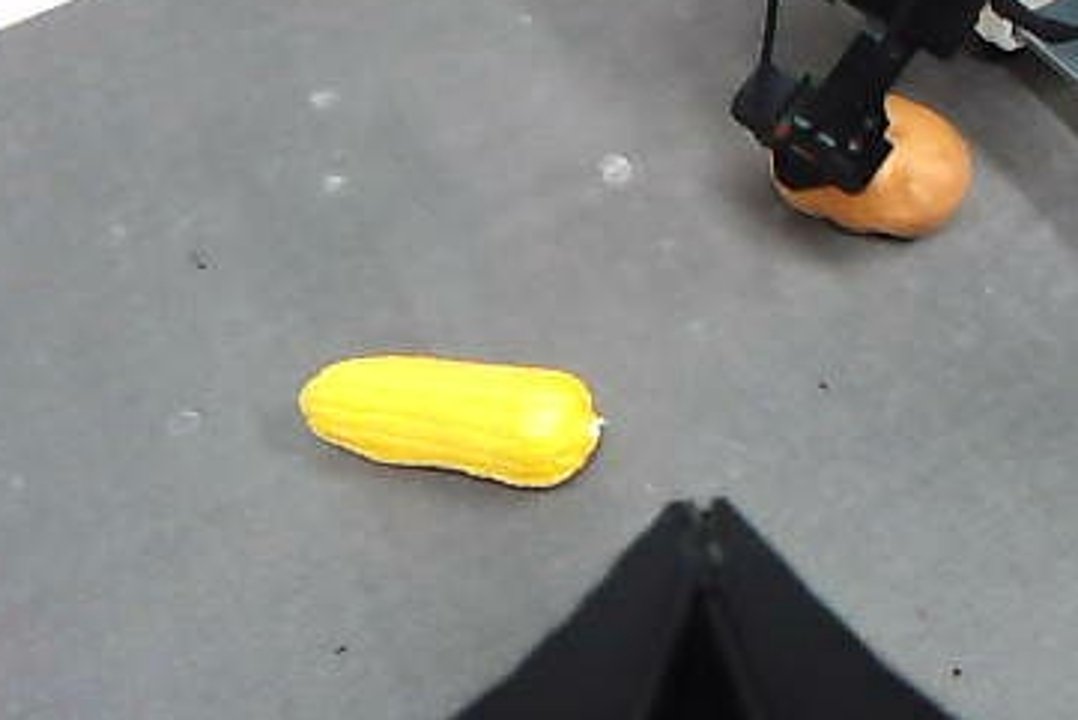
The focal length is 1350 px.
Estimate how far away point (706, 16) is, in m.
0.744
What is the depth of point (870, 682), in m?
0.093
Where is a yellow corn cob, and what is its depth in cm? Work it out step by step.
Pixel: (518, 425)
Endpoints: (445, 466), (455, 362)
Apparent size = √((455 - 445)² + (466 - 362)²) = 104 px
True size ≈ 4.2 cm
Distance from the camera = focal length × true size / apparent size = 1350 × 4.2 / 104 = 54.5 cm
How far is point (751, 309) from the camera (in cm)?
60.3
